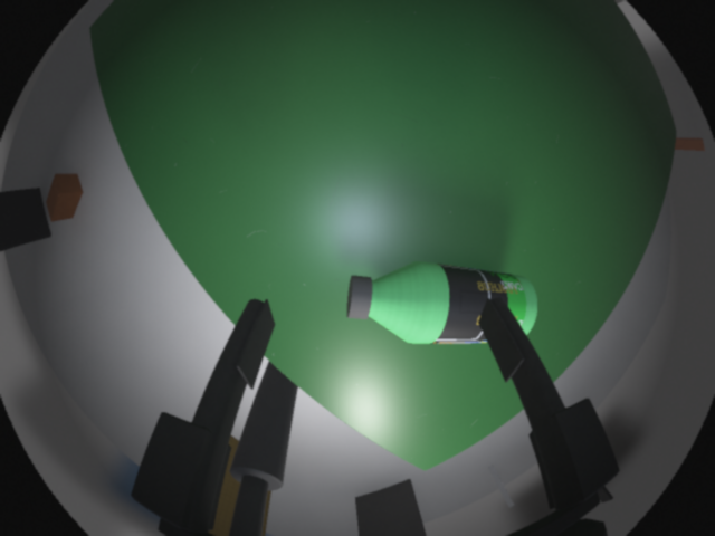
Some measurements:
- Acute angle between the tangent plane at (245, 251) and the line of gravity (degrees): 90
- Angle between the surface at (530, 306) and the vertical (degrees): 66
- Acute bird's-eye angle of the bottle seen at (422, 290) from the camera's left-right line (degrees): 8
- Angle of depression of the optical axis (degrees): 75
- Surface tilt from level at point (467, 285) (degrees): 49
